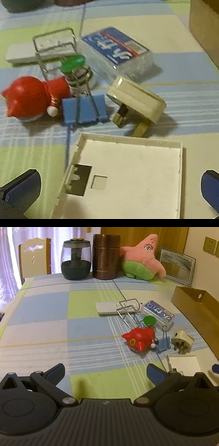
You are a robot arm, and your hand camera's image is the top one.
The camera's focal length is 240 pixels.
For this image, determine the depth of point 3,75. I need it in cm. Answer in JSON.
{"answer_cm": 31.6}
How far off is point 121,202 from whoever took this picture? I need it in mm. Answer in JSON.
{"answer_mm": 171}
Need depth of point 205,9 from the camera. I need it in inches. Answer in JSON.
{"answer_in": 11.0}
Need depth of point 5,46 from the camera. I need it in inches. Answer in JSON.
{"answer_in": 15.1}
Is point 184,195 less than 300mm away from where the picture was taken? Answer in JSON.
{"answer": true}
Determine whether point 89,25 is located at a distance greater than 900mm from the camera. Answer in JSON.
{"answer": false}
